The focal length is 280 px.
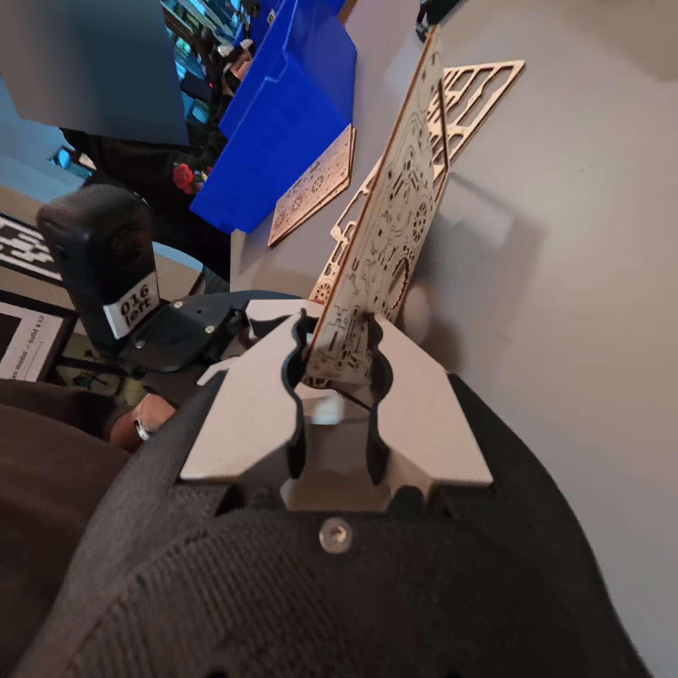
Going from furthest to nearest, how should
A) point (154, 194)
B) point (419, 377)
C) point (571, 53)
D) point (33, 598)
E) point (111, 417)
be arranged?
point (154, 194) → point (111, 417) → point (33, 598) → point (571, 53) → point (419, 377)

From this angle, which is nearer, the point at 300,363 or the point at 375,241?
the point at 300,363

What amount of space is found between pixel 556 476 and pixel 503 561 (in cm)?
8.9

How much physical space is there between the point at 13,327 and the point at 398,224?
0.890 m

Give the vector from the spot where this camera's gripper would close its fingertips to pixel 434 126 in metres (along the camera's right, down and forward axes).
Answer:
(0.077, -0.155, 0.075)

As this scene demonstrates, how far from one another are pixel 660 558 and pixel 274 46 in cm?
64.6

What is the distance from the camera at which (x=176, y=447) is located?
0.069 m

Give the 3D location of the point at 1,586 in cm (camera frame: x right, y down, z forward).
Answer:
(-21.5, 15.8, 18.2)

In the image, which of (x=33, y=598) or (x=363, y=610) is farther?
(x=33, y=598)

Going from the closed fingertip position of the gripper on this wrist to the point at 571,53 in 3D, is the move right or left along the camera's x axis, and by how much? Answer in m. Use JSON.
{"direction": "right", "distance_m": 0.133}

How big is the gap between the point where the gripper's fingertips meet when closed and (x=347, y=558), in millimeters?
117

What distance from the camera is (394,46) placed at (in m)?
0.331

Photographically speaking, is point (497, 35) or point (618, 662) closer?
point (618, 662)

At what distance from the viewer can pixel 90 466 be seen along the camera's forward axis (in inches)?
10.25

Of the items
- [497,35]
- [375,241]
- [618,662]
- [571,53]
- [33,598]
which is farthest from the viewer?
[497,35]

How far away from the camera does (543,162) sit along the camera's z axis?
0.155 m

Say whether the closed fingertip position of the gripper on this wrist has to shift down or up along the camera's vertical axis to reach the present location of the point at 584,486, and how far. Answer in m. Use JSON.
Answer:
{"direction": "down", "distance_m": 0.069}

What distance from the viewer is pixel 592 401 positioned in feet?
0.362

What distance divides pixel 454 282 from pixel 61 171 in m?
5.235

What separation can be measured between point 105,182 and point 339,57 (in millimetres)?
1061

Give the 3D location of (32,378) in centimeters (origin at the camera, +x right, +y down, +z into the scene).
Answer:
(-68.9, 8.8, 63.9)

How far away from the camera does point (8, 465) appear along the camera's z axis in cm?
23.0

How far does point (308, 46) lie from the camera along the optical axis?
0.308 metres

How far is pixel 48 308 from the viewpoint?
0.669 m

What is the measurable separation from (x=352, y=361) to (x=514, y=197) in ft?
0.429

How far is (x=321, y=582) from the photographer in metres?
0.044

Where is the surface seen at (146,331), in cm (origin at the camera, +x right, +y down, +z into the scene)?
(-12.8, -0.5, 18.9)
